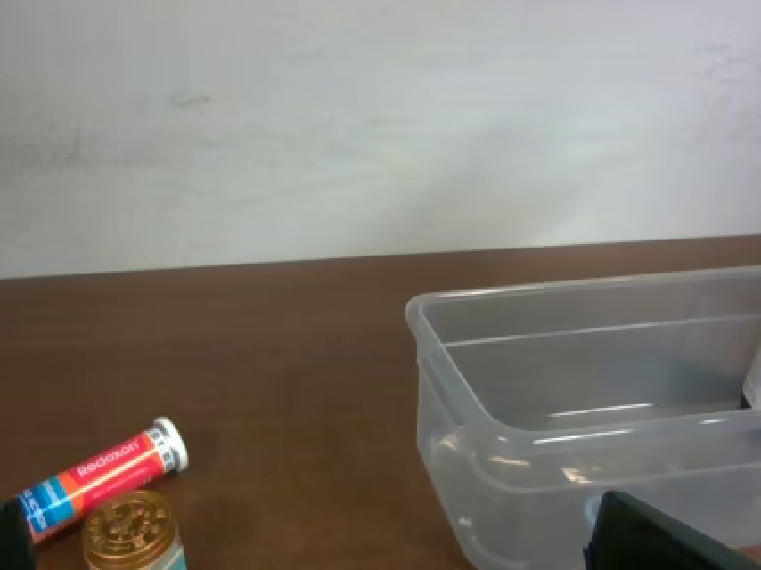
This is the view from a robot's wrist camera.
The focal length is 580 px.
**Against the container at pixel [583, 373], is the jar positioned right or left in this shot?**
left

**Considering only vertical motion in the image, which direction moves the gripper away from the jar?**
up

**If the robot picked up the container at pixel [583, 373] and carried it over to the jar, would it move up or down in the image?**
down

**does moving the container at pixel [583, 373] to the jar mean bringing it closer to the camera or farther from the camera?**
closer

